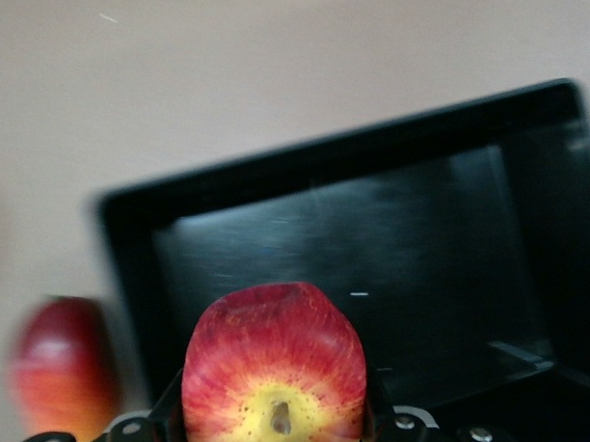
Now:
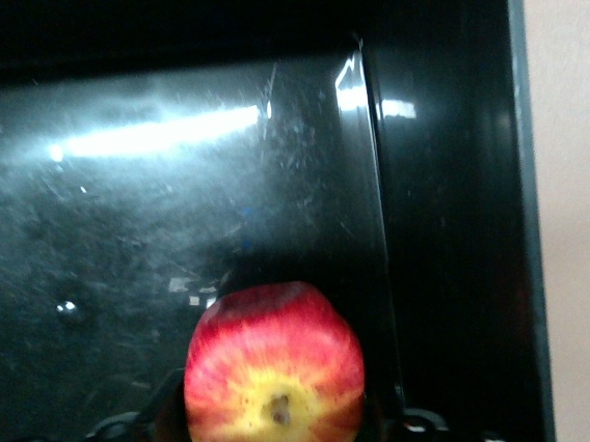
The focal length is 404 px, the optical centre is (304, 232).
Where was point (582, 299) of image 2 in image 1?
out of view
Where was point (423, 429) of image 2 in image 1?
on the gripper
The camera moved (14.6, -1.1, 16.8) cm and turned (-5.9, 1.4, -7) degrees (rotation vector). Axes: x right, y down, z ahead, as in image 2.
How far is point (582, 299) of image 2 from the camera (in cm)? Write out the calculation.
Same point in image 1: out of view, so can't triangulate
Estimated depth: about 20.5 cm
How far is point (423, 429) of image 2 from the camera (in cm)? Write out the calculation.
Same point in image 1: it moves with the camera, so can't triangulate
Estimated depth: about 10.9 cm
